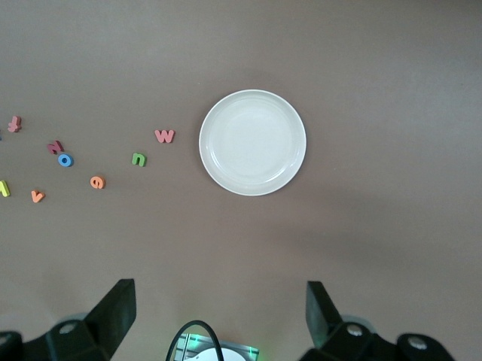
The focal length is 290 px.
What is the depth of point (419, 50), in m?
0.51
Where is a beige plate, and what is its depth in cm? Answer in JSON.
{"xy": [253, 144], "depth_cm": 56.2}
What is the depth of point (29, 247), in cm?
64.4
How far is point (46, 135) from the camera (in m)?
0.57
